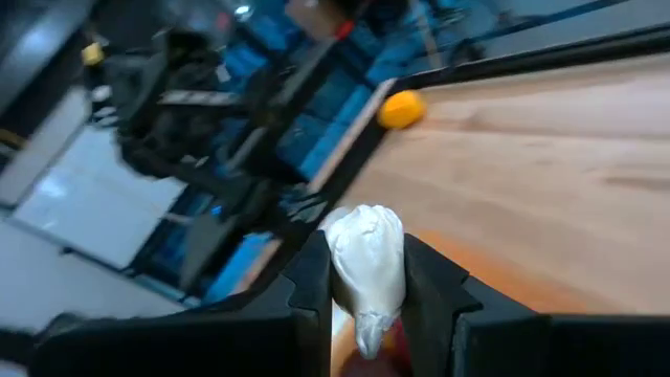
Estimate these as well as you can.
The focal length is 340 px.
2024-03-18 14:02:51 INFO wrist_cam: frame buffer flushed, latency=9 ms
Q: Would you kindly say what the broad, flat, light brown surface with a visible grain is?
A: A wooden tabletop
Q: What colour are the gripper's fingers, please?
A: Black
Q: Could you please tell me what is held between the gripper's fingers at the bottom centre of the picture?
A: It looks like a garlic bulb.
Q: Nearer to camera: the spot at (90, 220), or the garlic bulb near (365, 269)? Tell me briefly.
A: The garlic bulb near (365, 269), by the look of it.
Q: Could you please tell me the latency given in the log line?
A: 9 ms
